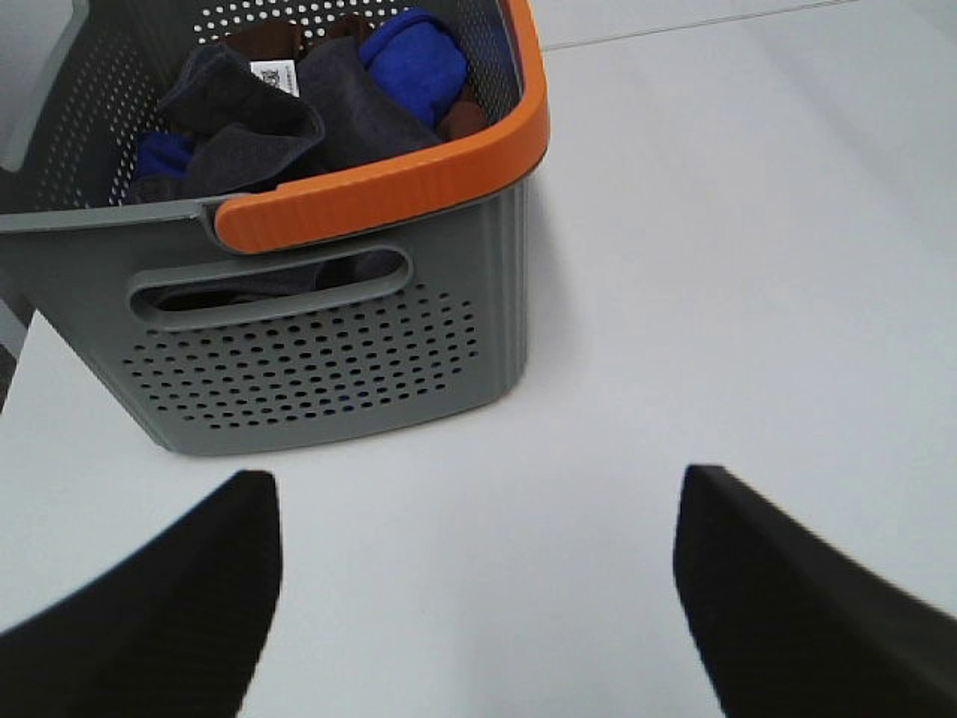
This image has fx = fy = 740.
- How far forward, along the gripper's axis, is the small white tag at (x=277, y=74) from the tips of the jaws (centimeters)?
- About 36.5 centimeters, forward only.
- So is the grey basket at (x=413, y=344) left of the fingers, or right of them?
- Hmm, left.
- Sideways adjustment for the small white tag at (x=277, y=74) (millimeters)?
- Estimate: 112 millimeters left.
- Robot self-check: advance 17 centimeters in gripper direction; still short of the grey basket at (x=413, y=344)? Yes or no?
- yes
